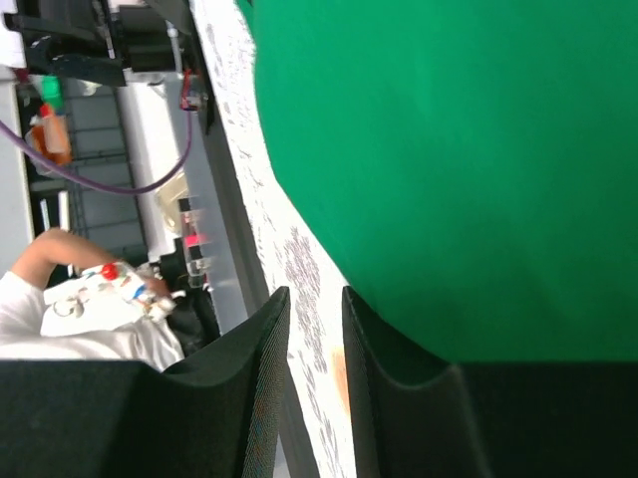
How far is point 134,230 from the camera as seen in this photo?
2243 millimetres

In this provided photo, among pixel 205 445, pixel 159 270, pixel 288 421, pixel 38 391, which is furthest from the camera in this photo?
pixel 159 270

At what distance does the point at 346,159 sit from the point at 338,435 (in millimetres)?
157

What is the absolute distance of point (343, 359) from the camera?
0.610 ft

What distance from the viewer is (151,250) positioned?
2226 mm

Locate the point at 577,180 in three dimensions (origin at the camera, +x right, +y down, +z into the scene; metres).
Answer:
(0.046, -0.011, 0.069)

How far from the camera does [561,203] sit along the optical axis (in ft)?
0.24

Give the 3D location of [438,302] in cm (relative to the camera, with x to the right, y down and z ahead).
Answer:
(3.2, 1.6, 10.7)

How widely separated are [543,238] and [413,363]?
36mm

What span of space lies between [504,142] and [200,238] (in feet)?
2.33

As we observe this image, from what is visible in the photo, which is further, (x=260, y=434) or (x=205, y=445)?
(x=260, y=434)

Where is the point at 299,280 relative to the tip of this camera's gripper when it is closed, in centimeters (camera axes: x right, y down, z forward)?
(-1.0, 0.2, 7.5)

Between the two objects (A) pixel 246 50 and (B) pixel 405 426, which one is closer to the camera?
(B) pixel 405 426

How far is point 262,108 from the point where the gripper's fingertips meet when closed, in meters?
0.10

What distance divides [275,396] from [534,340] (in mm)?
64

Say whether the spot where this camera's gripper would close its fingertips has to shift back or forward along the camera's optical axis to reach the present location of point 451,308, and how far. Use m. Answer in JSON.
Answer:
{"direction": "back", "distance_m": 0.047}

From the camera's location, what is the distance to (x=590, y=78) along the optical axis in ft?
0.21

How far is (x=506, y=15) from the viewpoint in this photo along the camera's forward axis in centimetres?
7.5

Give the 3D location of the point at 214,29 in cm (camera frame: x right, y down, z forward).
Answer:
(-7.8, -16.1, 29.2)

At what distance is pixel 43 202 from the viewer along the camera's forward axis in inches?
91.60

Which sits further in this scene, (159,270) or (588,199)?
(159,270)

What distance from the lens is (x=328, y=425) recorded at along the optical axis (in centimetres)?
23.0

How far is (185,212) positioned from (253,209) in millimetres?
625

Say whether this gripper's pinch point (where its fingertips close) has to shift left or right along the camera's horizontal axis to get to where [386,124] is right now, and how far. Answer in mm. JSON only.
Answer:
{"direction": "right", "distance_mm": 21}

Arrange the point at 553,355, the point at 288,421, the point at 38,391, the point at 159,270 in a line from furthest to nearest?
the point at 159,270 > the point at 288,421 > the point at 553,355 > the point at 38,391

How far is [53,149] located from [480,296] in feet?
8.60

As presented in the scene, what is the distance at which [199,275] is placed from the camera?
3.003 feet
